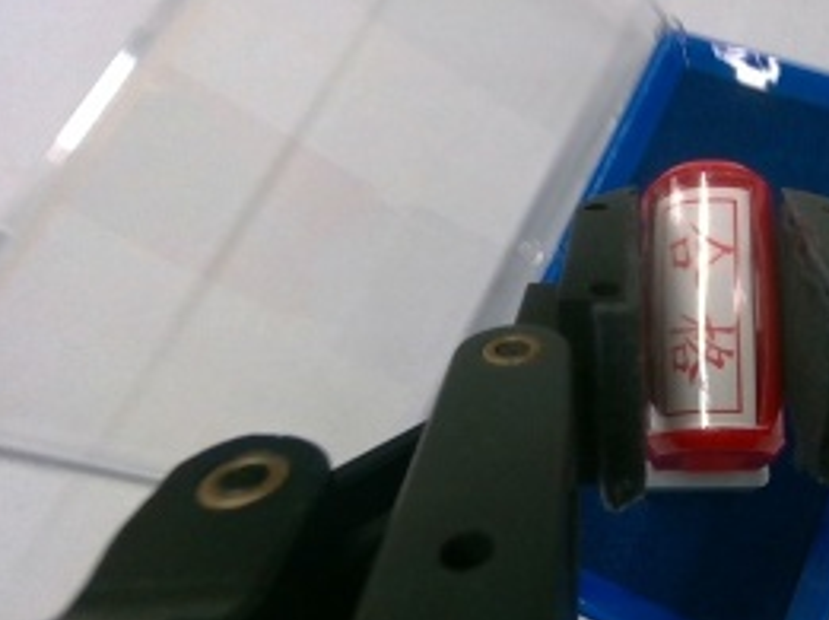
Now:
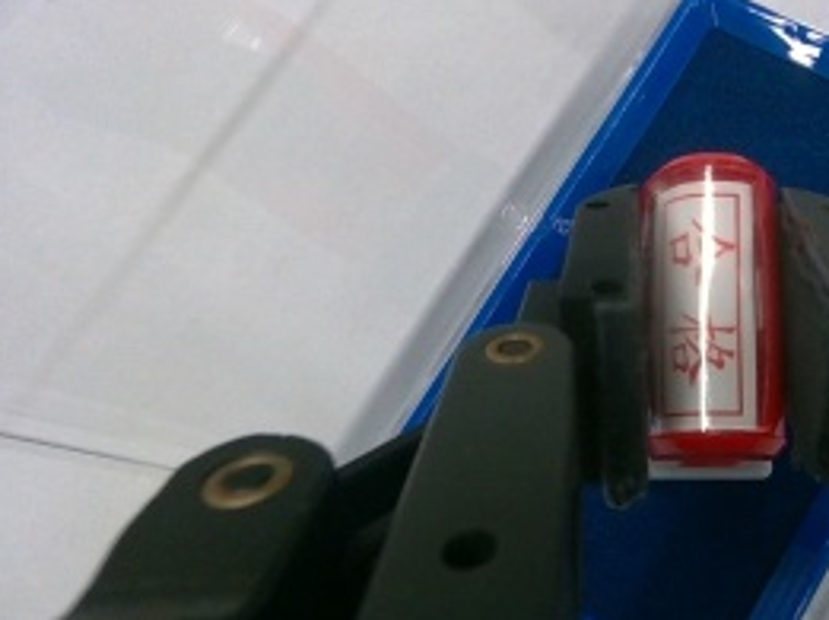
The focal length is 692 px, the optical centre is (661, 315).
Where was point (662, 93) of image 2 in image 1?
[649, 128]
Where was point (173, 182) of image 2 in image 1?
[203, 267]
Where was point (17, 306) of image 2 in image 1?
[65, 401]
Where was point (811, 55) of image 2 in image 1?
[773, 79]
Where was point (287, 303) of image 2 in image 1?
[325, 362]
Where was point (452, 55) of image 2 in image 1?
[452, 122]
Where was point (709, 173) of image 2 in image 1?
[705, 179]
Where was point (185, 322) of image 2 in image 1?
[230, 393]
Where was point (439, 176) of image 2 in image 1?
[454, 229]
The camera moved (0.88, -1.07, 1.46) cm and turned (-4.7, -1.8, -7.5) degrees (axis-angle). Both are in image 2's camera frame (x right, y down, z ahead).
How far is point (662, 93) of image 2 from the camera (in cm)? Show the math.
Match in image 1: (649, 128)
Lens distortion: small
Corrected for the turn = (649, 128) rotated by (4.7, 1.8, 7.5) degrees = (700, 67)
Disparity in x = 700 - 662 = 38 px
Pixels from centre = 700 - 661 = 39 px
Depth = (focal length × move right - pixels from centre × move ahead) / disparity = (692 × 0.88 - 39 × 1.46) / 38 = (608.96 - 56.94) / 38 = 552.02 / 38 = 14.5 cm
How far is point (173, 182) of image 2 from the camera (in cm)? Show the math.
Match in image 1: (203, 267)
Lens distortion: small
Corrected for the turn = (203, 267) rotated by (4.7, 1.8, 7.5) degrees = (242, 153)
Disparity in x = 242 - 173 = 69 px
Pixels from centre = 242 - 661 = -419 px
Depth = (focal length × move right - pixels from centre × move ahead) / disparity = (692 × 0.88 - (-419) × 1.46) / 69 = (608.96 - (-611.74)) / 69 = 1220.7 / 69 = 17.7 cm
